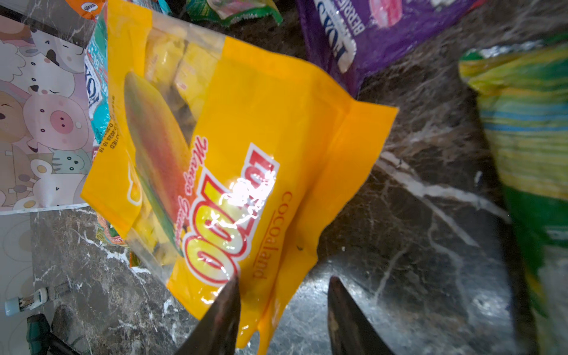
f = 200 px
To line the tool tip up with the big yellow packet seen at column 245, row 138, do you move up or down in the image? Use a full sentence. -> In the wrist camera image, pointing straight at the big yellow packet requires the gripper to move up.
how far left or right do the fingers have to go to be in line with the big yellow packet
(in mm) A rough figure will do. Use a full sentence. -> Lining my fingers up with the big yellow packet takes a sideways move of 13 millimetres to the left.
